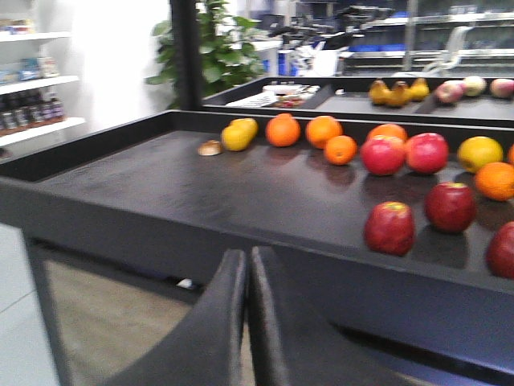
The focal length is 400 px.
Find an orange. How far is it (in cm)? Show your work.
Location: (495, 176)
Endpoints: (494, 162), (494, 199)
Size in the image = 199 − 162 = 37 px
Real size ≈ 7.0 cm
Depth = focal length × real size ÷ size in the image = 400 × 7.0 ÷ 37 = 75.7 cm
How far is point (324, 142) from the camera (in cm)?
110.8
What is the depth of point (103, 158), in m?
1.156
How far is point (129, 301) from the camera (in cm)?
83.5
